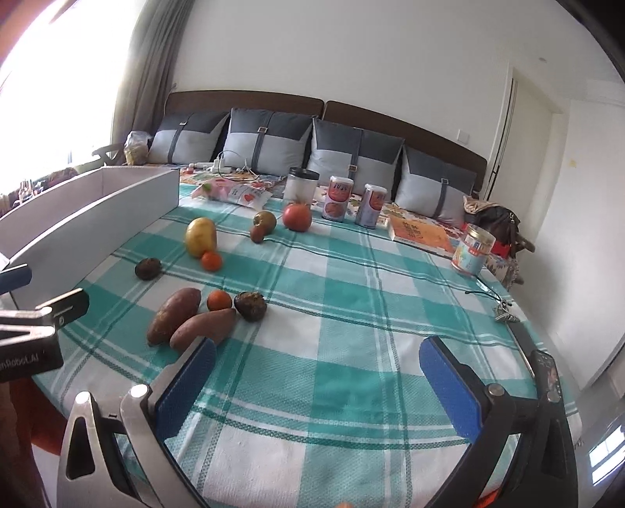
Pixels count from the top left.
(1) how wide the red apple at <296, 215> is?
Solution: 67mm
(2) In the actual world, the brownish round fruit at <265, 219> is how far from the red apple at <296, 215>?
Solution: 75mm
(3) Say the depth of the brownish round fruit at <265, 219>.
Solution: 481mm
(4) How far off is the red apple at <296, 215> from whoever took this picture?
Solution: 524mm
